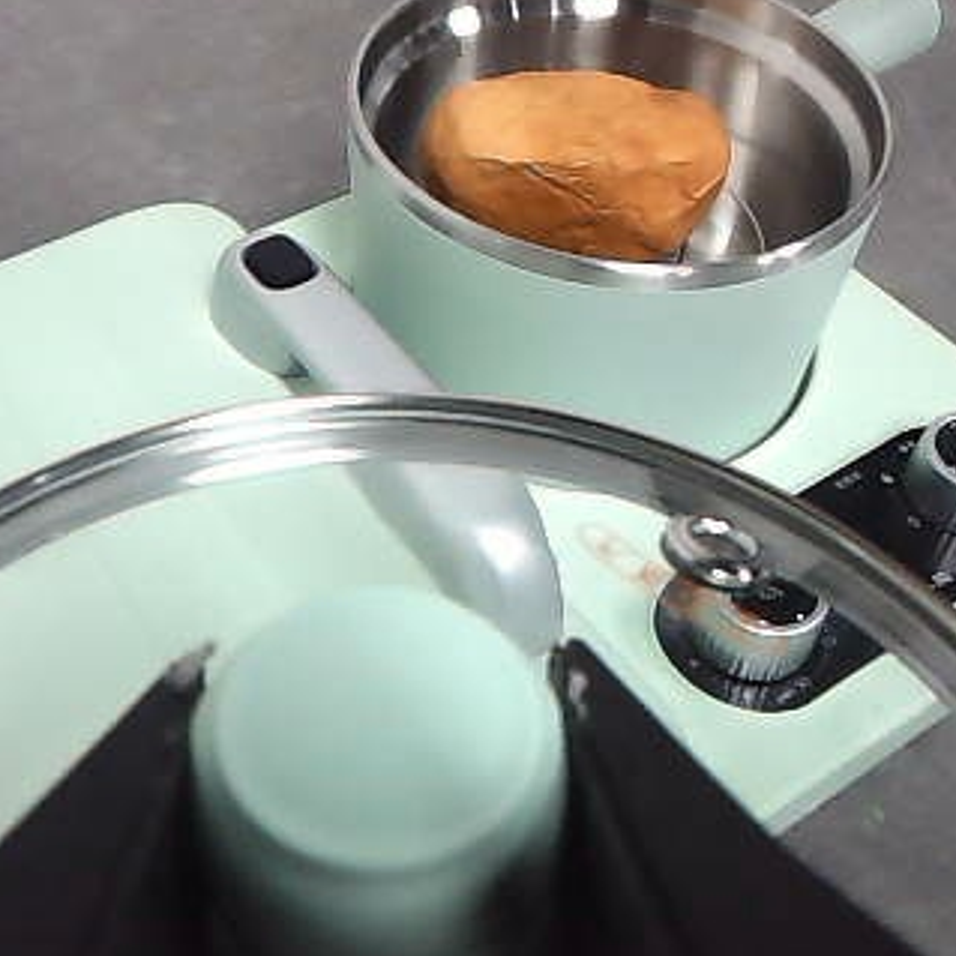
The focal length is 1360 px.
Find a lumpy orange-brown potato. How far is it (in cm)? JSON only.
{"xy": [573, 160], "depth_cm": 38.8}
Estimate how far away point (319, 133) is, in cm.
61.6
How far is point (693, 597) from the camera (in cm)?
37.3
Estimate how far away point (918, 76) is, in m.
0.655
